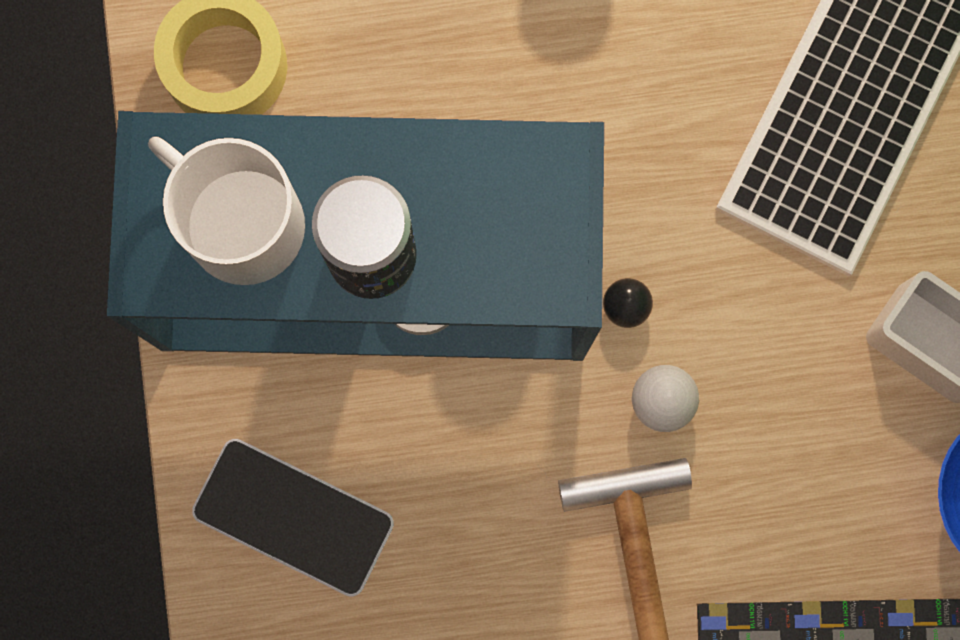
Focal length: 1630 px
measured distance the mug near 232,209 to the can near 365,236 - 0.16 meters
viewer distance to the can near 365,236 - 1.09 meters
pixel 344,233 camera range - 1.09 meters
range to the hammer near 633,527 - 1.37 meters
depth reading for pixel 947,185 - 1.43 meters
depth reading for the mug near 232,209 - 1.21 meters
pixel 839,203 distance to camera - 1.41 meters
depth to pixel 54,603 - 2.16 meters
